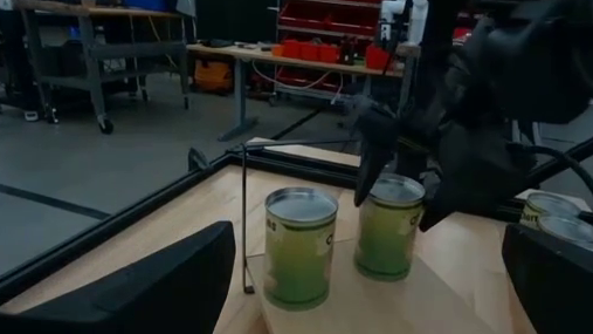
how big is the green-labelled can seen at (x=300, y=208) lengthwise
about 11.5 cm
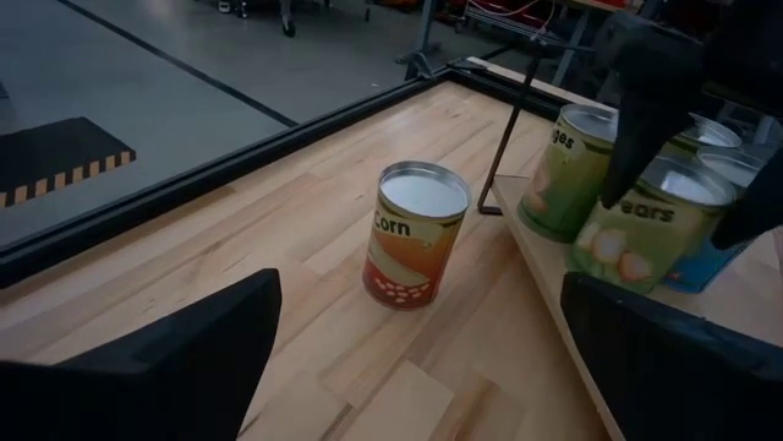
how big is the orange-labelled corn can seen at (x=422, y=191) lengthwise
about 11.7 cm
